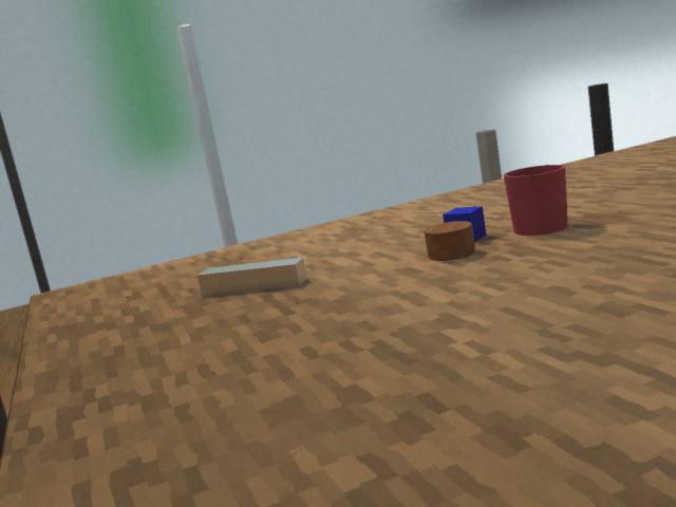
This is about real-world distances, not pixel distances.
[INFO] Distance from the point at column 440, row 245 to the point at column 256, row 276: 18 centimetres
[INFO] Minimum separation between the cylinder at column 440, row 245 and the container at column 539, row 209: 6 centimetres
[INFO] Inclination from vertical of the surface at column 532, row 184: 3°
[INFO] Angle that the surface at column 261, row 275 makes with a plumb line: 0°
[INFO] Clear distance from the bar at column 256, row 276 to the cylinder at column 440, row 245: 12 centimetres
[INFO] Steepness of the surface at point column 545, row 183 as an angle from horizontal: 87°
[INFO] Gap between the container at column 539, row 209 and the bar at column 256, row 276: 22 centimetres
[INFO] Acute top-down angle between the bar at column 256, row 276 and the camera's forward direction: 73°
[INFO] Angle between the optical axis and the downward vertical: 77°
